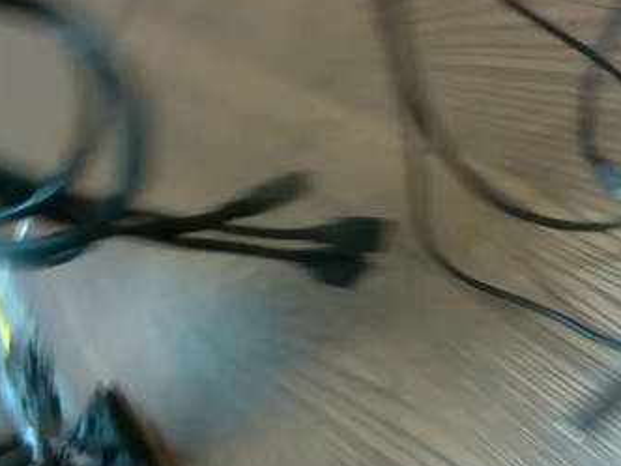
In this image, is the surface at (167, 189) over 53 centimeters away from the camera? Answer yes or no. yes
Which is nearer in depth, the surface at (606, 225) or the surface at (242, 36)? Tell me briefly. The surface at (606, 225) is nearer.
Figure out whether the surface at (322, 438) or the surface at (251, 68) is nearer the camera. Tell me briefly. Pretty sure it's the surface at (322, 438).
how far away is the surface at (603, 304) from the camera in this shot
(Unit: centimetres) No need to be exact. Tell me briefly. It's roughly 32 centimeters from the lens.
